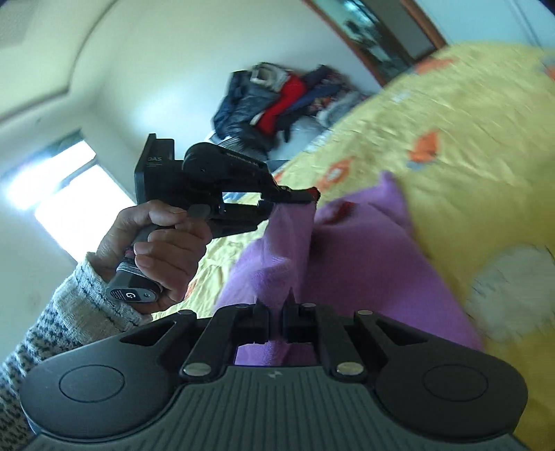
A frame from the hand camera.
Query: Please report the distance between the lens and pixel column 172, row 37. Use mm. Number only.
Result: 1995
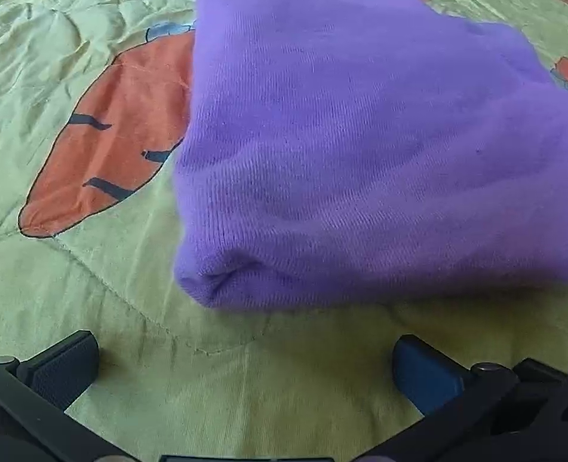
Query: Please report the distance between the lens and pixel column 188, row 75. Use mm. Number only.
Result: 263
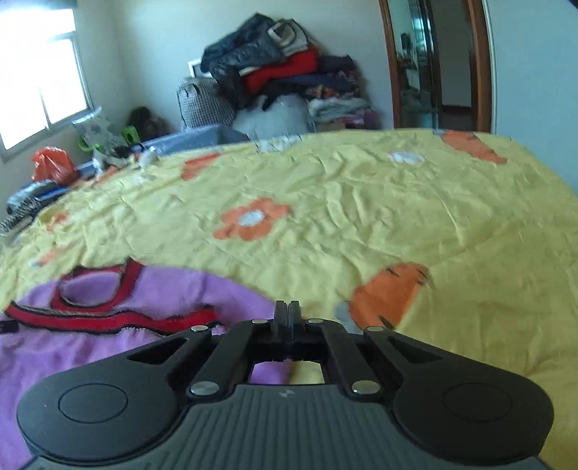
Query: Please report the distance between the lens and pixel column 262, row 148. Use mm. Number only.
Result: 599
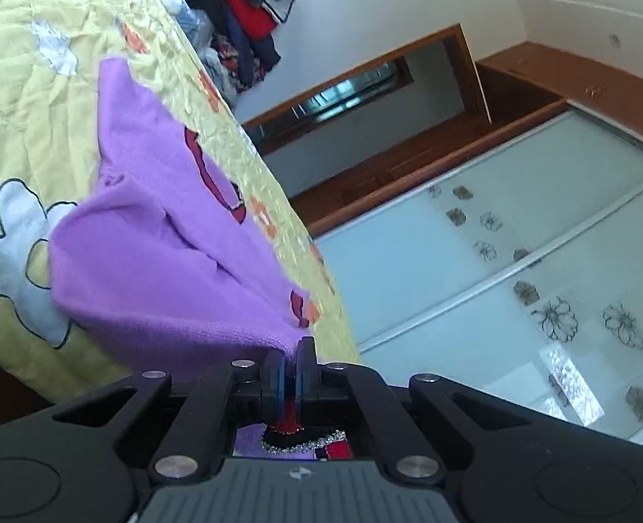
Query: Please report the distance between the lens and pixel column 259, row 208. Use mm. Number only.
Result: 800
